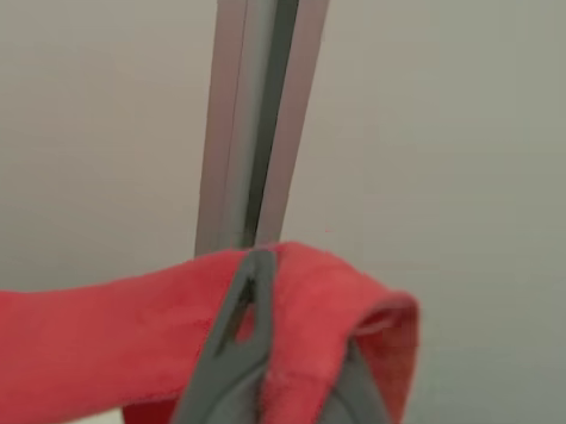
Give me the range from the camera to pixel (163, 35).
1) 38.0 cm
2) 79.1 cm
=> 1)
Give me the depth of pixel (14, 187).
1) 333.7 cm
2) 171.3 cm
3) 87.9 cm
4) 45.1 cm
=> 4)
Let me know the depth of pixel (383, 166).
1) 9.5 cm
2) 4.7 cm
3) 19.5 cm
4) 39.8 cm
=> 4)
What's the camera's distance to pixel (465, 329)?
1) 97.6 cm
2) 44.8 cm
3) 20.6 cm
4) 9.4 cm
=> 2)
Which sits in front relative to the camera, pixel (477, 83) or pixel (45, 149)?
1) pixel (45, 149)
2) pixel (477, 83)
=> 2)
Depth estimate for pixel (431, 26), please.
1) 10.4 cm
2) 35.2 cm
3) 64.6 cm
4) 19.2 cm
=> 2)
